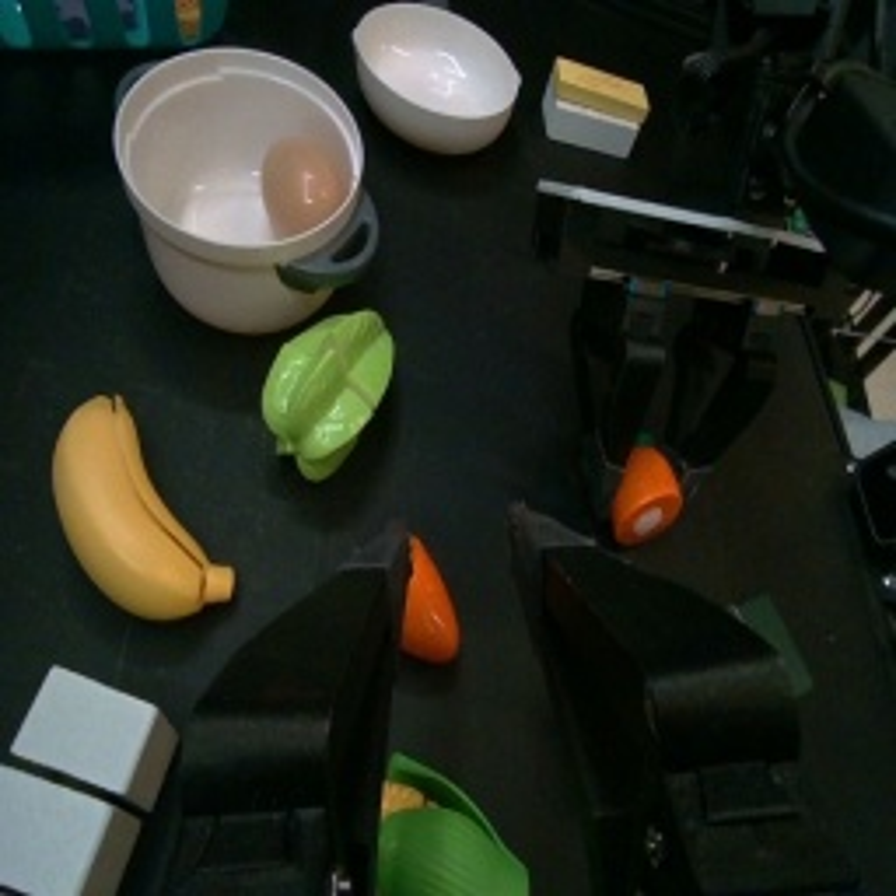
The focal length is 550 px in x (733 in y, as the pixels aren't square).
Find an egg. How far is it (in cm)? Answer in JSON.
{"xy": [302, 187], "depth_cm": 28.4}
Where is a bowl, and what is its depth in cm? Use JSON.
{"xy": [432, 75], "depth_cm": 40.5}
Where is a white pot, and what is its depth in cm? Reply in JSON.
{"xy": [194, 131], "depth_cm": 28.5}
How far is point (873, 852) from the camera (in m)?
0.25
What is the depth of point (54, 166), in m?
0.30
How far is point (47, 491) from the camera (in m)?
0.23
